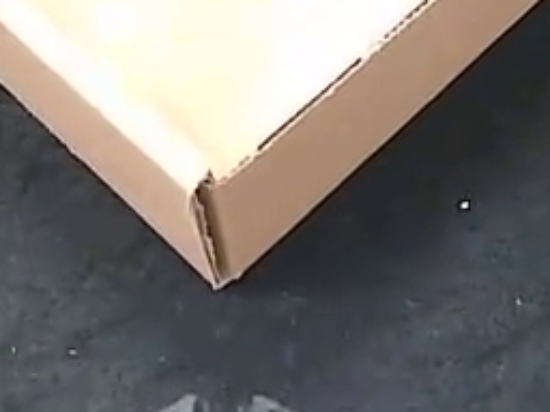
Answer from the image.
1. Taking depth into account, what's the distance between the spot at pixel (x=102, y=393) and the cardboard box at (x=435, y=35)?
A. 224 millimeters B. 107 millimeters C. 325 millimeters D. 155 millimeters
B
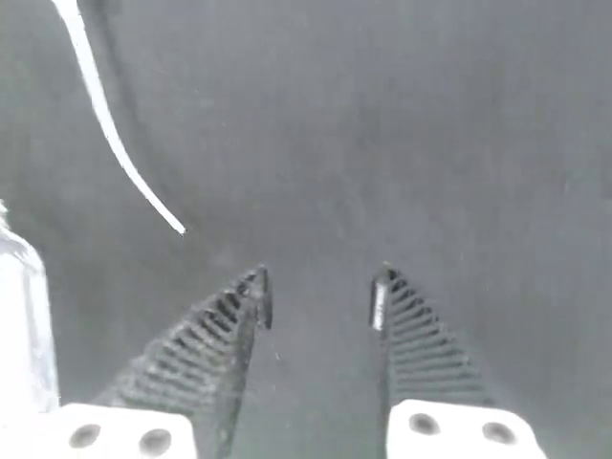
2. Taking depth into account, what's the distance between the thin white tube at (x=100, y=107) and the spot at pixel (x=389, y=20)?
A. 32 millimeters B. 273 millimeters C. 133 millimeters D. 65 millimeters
C
